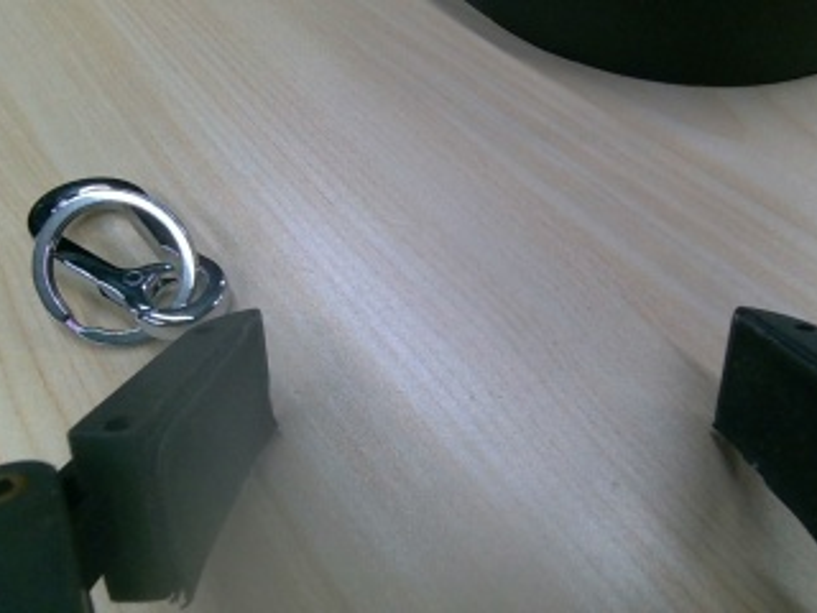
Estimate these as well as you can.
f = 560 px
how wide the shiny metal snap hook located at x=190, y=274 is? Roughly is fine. I'd say 3 cm.
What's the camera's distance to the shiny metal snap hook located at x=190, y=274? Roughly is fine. The shiny metal snap hook located at x=190, y=274 sits about 11 cm away.
